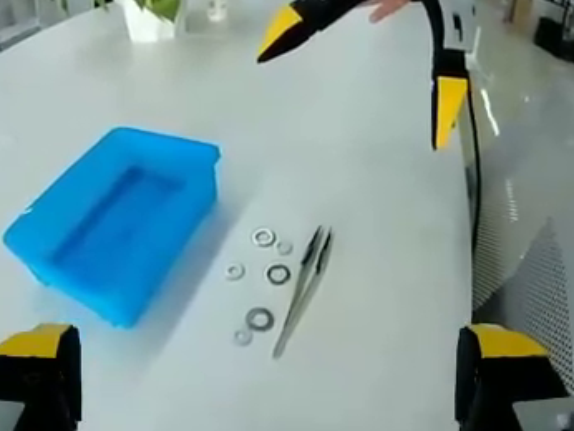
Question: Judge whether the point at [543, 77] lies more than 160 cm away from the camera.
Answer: Yes.

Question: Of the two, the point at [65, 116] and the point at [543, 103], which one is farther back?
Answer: Between the point at [65, 116] and the point at [543, 103], the one lying at greater depth is the point at [65, 116].

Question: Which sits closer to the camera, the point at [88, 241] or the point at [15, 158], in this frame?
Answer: Of the point at [88, 241] and the point at [15, 158], the camera is closer to the point at [88, 241].

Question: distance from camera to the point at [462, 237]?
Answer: The point at [462, 237] appears at a camera distance of 29.4 cm.

